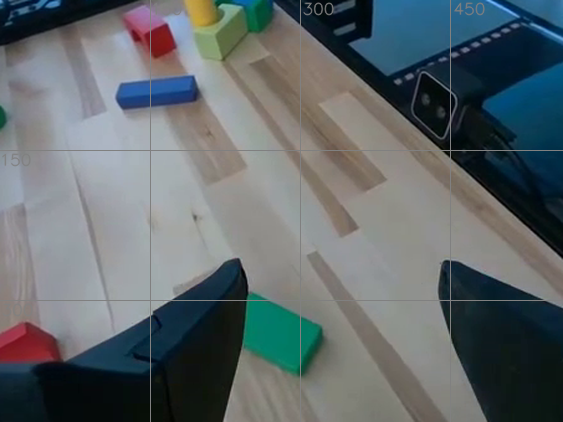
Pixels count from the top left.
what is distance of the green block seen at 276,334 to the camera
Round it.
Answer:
9 inches
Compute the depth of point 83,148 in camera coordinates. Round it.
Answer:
15 inches
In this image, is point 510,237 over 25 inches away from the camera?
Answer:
no
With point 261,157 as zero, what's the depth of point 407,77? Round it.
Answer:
51 inches
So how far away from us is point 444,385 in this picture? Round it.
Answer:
8 inches
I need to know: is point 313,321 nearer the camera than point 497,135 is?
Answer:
yes
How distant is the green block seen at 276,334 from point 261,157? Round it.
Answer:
6 inches
